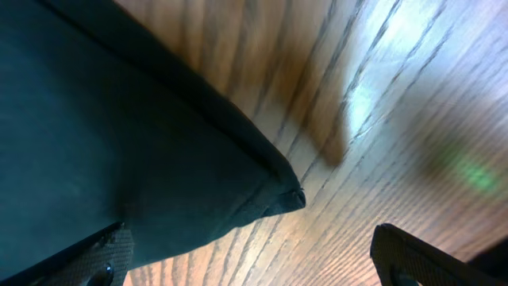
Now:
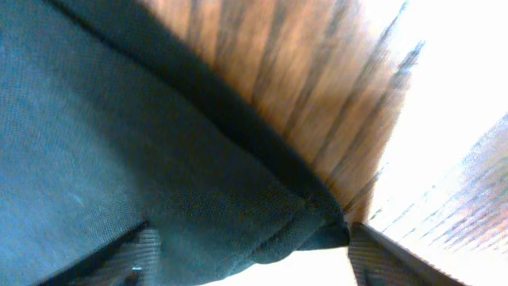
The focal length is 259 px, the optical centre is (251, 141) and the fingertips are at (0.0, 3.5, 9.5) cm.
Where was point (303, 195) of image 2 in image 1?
[267, 166]
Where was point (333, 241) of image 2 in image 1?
[291, 206]
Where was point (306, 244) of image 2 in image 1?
[269, 210]
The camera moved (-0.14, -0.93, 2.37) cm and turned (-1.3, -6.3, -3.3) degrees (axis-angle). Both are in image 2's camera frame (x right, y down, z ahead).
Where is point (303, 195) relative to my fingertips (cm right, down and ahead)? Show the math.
Match in image 1: (267, 166)
Lens distortion: small
Without the rotation = (267, 166) rotated by (1.3, 6.3, 3.3) degrees = (295, 162)
Parallax in y = 162 - 195 = -33 px
Pixels from centre = 162 - 141 = 21 px
Depth = (focal length * move down - pixels from centre * move ahead) / parallax = (259 * (-0.93) - 21 * 2.37) / (-33) = (-240.87 - 49.77) / (-33) = -290.64 / (-33) = 8.8 cm
Right of the camera = (x - centre x) * depth / focal length = (303 - 251) * 8.8 / 259 = 1.8 cm
Down from the camera = (y - centre y) * depth / focal length = (195 - 141) * 8.8 / 259 = 1.8 cm
From the fingertips = (right, down, depth) - fingertips = (1.8, 1.8, 8.8) - (0.0, 3.5, 9.5) = (1.8, -1.7, -0.7) cm
Between the fingers? maybe
